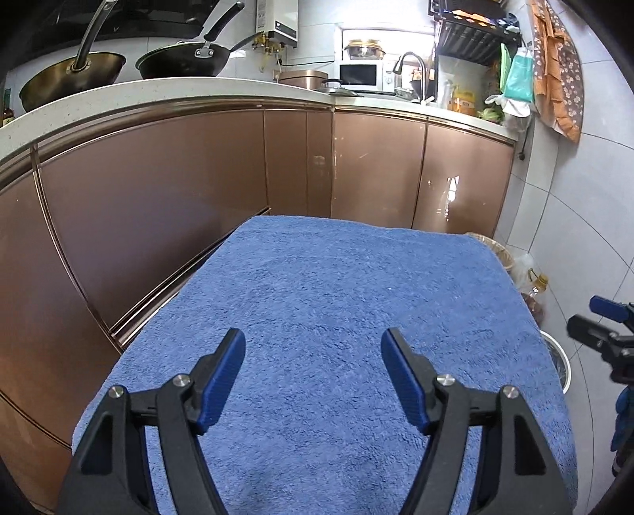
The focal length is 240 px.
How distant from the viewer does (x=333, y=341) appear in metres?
0.28

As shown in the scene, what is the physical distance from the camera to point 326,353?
267mm

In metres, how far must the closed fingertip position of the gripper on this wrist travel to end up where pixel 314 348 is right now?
0.15

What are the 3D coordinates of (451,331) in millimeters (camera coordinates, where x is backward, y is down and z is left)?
(-284, 87, -186)

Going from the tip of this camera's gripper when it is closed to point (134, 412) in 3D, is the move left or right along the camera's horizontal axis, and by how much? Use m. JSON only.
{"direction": "left", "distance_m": 0.062}

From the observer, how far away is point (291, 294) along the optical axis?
0.35 metres

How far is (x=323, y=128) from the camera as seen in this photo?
3.163ft

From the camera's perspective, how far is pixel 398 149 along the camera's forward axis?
3.286 ft

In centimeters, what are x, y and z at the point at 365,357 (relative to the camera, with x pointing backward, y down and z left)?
(-26.0, 10.3, -5.9)

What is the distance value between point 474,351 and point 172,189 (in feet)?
1.82

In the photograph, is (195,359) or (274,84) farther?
(274,84)

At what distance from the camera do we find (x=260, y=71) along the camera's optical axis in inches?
46.26

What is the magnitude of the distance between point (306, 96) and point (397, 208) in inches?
28.02

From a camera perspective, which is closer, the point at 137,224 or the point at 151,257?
the point at 137,224

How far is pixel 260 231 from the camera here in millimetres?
503

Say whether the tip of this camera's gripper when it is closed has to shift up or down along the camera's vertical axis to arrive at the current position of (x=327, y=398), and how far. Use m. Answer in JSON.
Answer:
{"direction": "down", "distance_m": 0.097}

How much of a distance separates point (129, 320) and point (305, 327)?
0.33m

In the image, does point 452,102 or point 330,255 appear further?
point 452,102

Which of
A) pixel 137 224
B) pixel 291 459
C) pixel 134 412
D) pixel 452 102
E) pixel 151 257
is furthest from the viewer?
pixel 452 102

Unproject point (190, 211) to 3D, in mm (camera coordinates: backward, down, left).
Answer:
(-448, -115, 257)

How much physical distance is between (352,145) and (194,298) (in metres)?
1.05

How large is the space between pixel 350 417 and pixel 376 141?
1.14 metres

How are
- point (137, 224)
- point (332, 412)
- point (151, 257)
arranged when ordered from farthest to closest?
point (151, 257) → point (137, 224) → point (332, 412)

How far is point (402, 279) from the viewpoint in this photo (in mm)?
376

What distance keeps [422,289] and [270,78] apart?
1683mm

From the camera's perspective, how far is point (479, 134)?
79.2 cm

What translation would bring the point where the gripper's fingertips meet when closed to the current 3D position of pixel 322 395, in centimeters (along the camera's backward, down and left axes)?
(-9.2, 9.5, -0.8)
